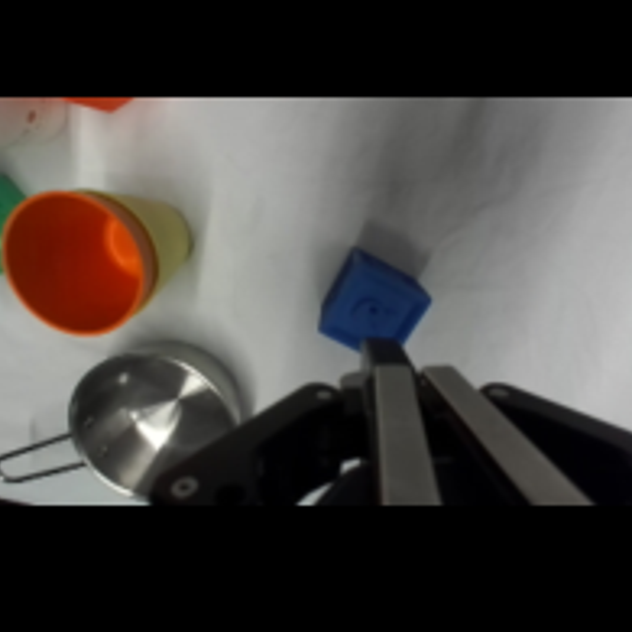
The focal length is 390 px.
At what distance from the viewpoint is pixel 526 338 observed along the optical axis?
313mm

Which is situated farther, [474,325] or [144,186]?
[474,325]

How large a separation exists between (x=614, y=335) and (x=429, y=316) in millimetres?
142

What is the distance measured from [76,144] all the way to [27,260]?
0.113 metres

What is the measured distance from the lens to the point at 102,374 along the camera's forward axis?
0.984 ft

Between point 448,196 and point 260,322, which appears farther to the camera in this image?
point 260,322

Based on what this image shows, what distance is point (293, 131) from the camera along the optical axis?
272 millimetres

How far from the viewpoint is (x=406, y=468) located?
78 millimetres

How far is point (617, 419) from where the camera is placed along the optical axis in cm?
33.2

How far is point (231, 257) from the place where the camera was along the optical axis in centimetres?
30.3

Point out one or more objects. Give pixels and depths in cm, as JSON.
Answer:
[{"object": "steel bowl", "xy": [150, 409], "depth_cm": 35.0}, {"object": "white table", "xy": [559, 231], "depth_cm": 28.6}]

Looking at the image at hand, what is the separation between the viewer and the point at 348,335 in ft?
0.864

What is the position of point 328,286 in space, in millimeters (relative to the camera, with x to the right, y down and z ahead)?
(10, -23, 307)

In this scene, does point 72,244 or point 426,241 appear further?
point 426,241

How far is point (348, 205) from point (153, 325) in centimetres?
18.7

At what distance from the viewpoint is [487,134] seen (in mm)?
267

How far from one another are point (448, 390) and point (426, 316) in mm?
212

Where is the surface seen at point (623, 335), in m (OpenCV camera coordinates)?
(0.237, 0.015, 0.308)
